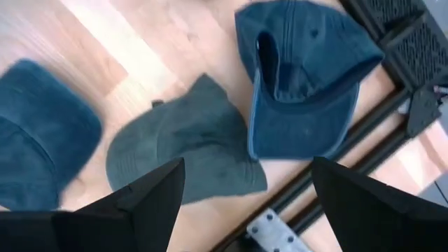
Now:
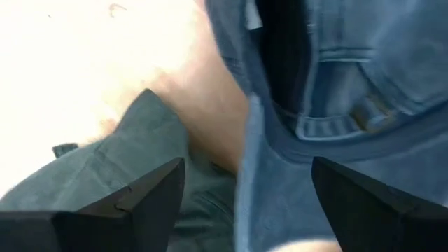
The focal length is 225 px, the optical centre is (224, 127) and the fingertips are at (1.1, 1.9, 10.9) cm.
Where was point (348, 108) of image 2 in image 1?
[299, 84]
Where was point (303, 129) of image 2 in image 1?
[276, 95]
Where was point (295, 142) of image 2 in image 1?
[273, 99]
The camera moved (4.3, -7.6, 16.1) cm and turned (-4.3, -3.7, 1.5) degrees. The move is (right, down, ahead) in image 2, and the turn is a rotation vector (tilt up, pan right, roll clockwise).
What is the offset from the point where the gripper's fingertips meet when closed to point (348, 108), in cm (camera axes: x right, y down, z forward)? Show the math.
Same point in image 1: (299, 84)
Lens distortion: small
Without the rotation = (299, 84) rotated by (4.3, 3.7, -1.5) degrees = (316, 63)
Parallax in y = 63 - 108 = -45 px
Pixels from centre = 63 - 127 = -64 px
Depth = (focal length * move down - pixels from centre * move ahead) / parallax = (225 * (-7.6) - (-64) * 16.1) / (-45) = (-1710 - (-1030.4)) / (-45) = -679.6 / (-45) = 15.1 cm
Right of the camera = (x - centre x) * depth / focal length = (348 - 224) * 15.1 / 225 = 8.3 cm
Down from the camera = (y - centre y) * depth / focal length = (108 - 127) * 15.1 / 225 = -1.3 cm
Offset = (right, down, depth) - fingertips = (8.3, -1.3, 15.1) - (1.1, 1.9, 10.9) = (7.2, -3.2, 4.2) cm
Is that point where the fingertips would close? no
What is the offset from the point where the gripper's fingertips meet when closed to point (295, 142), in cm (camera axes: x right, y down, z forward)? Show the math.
Same point in image 1: (273, 99)
Lens distortion: small
Without the rotation = (273, 99) rotated by (4.3, 3.7, -1.5) degrees = (288, 80)
Parallax in y = 80 - 142 = -62 px
Pixels from centre = 80 - 127 = -47 px
Depth = (focal length * move down - pixels from centre * move ahead) / parallax = (225 * (-7.6) - (-47) * 16.1) / (-62) = (-1710 - (-756.7)) / (-62) = -953.3 / (-62) = 15.4 cm
Right of the camera = (x - centre x) * depth / focal length = (295 - 224) * 15.4 / 225 = 4.9 cm
Down from the camera = (y - centre y) * depth / focal length = (142 - 127) * 15.4 / 225 = 1.0 cm
Offset = (right, down, depth) - fingertips = (4.9, 1.0, 15.4) - (1.1, 1.9, 10.9) = (3.8, -0.9, 4.5) cm
Is that point where the fingertips would close? no
